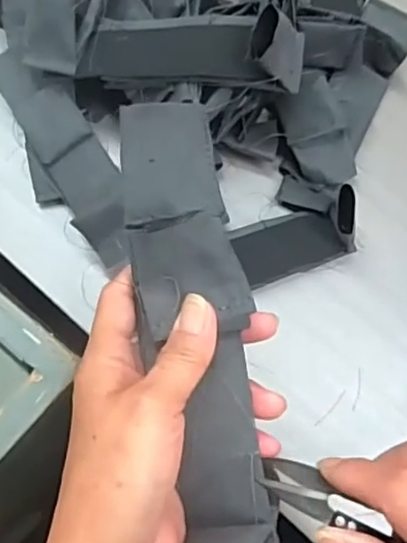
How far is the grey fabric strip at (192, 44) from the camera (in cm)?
44.3
